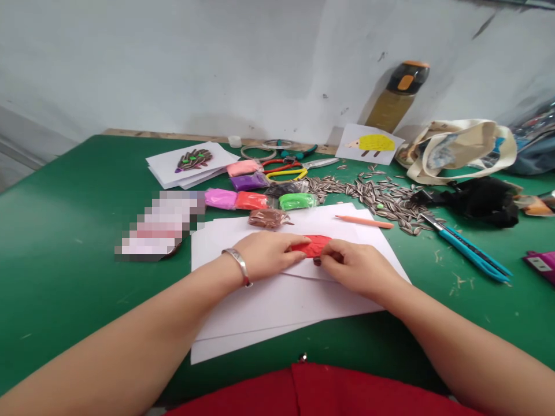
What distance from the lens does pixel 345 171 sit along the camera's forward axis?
0.42 m

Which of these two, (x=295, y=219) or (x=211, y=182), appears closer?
(x=295, y=219)

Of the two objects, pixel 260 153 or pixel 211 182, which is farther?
pixel 260 153

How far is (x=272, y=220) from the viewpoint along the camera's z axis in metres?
0.31

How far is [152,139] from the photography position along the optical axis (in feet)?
1.71

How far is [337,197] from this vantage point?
1.217 feet

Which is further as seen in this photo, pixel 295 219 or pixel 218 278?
pixel 295 219

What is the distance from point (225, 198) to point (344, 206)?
23.1 cm

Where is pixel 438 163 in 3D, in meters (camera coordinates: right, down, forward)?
(0.378, -0.140, 0.377)

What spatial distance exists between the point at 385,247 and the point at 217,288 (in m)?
0.27

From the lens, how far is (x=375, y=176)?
415 mm

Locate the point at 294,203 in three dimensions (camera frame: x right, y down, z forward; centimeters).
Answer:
(3.2, -1.0, 32.9)

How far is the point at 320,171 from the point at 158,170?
34.0 cm

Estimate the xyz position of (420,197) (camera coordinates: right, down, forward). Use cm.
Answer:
(28.9, -2.8, 32.9)

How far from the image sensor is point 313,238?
0.30 meters

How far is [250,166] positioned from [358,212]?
10.62 inches

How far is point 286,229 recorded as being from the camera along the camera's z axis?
31.5 centimetres

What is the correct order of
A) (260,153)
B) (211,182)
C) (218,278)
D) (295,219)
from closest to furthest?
(218,278)
(295,219)
(211,182)
(260,153)

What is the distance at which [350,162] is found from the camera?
1.468 feet

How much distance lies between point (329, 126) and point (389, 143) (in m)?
0.17

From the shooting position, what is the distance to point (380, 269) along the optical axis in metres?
0.19

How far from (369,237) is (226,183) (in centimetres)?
31.7

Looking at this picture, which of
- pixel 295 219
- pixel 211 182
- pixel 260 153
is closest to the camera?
pixel 295 219
